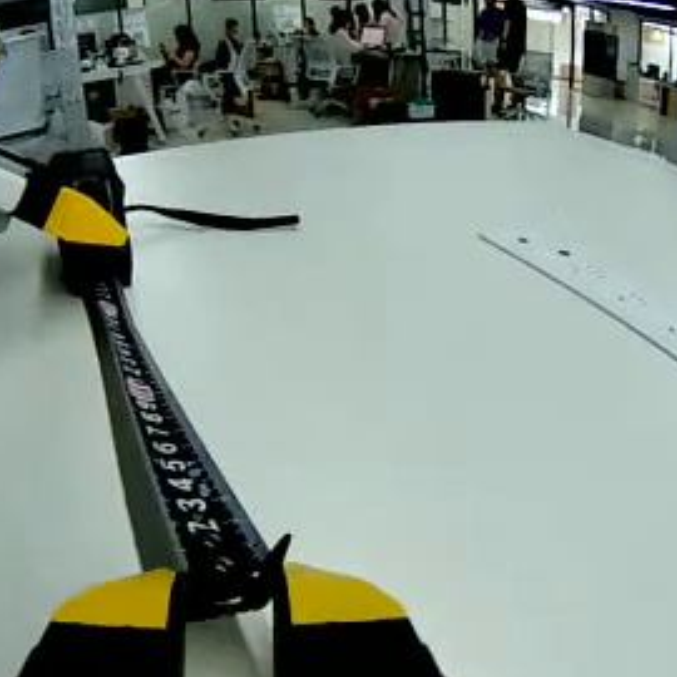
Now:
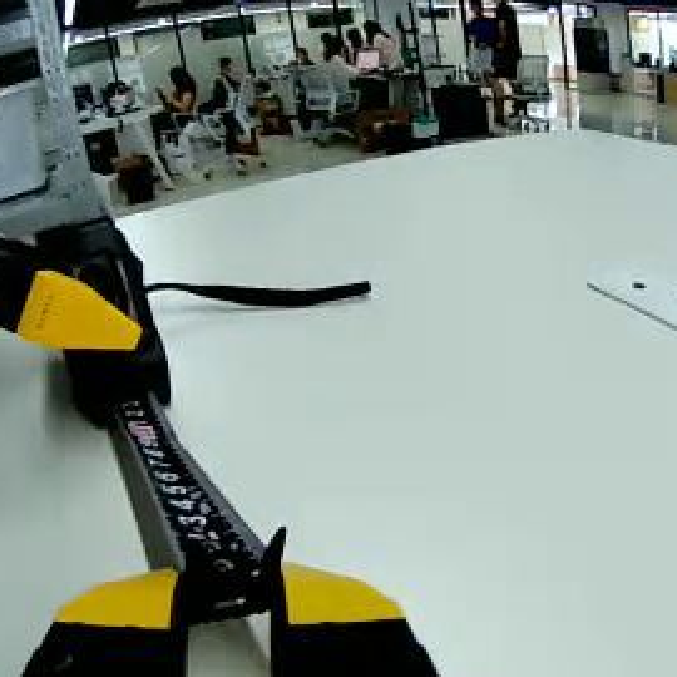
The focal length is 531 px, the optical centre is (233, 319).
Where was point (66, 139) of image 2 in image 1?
[68, 85]
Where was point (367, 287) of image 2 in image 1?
[298, 220]
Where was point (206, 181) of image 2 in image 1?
[200, 138]
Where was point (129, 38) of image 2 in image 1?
out of view
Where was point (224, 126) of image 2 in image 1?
[222, 86]
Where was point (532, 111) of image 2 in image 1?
[531, 105]
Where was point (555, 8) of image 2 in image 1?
[569, 9]
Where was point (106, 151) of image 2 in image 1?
[104, 101]
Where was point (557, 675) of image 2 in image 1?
[367, 456]
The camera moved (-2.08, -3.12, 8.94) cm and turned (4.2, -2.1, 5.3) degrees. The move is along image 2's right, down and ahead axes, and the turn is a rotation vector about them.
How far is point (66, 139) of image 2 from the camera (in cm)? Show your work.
Match in image 1: (68, 85)
Lens distortion: too large to triangulate
Depth ≈ 98.6 cm
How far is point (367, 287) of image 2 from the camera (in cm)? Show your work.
Match in image 1: (298, 220)
Lens distortion: small
With the camera's turn undone = (298, 220) rotated by (-4.2, 2.1, -5.3) degrees = (309, 253)
Parallax in x = 309 - 367 = -58 px
Pixels from centre = 309 - 233 = 76 px
Depth = (focal length · move right - pixels from centre · move ahead) / parallax = (531 · (-2.08) - 76 · 8.94) / (-58) = (-1104.48 - 679.44) / (-58) = -1783.92 / (-58) = 30.8 cm
